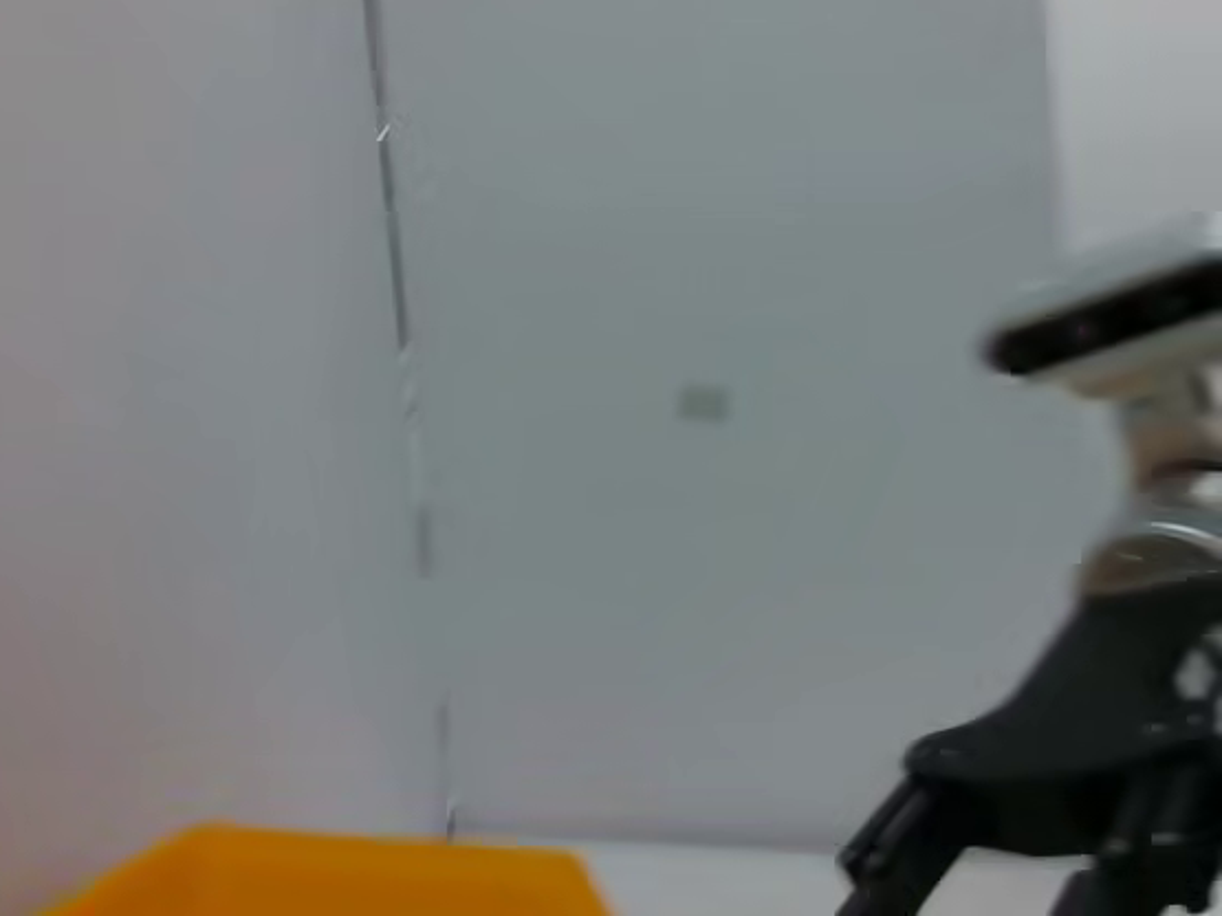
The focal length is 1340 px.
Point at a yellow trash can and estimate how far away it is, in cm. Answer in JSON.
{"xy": [216, 870], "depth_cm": 55.5}
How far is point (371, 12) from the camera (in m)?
0.845
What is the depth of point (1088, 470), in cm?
72.0
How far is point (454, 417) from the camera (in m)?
0.856
